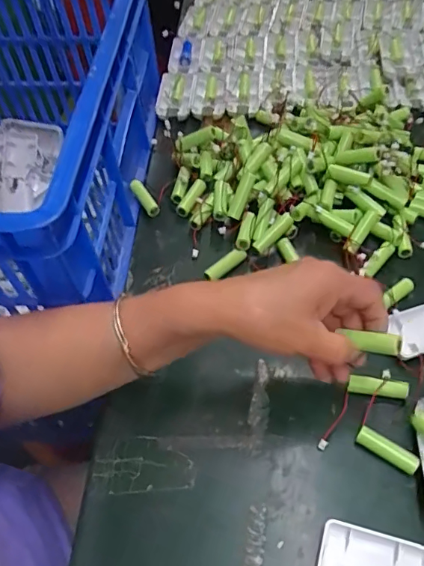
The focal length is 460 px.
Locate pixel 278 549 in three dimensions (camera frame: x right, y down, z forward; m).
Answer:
(0.047, 0.189, 0.307)

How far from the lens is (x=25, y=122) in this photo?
794mm

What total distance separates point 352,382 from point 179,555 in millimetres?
192

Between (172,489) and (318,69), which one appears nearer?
(172,489)

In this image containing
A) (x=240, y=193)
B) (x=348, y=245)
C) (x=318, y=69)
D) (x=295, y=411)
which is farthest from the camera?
(x=318, y=69)

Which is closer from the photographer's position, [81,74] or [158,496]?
[158,496]

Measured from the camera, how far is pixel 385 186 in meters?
0.506

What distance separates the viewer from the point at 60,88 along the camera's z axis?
30.02 inches

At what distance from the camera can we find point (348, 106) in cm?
60.0

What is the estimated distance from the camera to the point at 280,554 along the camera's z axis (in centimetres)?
30.4

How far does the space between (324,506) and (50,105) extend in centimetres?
71.7

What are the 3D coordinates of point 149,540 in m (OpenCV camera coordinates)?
(-0.045, 0.187, 0.318)

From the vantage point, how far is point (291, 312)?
28.6 cm

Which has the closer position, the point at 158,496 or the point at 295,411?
the point at 158,496

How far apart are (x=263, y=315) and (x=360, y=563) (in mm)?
185

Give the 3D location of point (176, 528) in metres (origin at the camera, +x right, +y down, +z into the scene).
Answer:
(-0.026, 0.180, 0.322)

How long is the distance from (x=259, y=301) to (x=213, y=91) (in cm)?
47.6

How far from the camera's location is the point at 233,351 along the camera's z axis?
1.374 feet

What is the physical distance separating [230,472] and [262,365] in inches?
3.89

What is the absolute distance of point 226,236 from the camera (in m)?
0.512

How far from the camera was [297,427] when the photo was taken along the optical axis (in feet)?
1.196

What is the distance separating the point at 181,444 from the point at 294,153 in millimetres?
324

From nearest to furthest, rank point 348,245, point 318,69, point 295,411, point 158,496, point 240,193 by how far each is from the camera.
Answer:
point 158,496, point 295,411, point 348,245, point 240,193, point 318,69
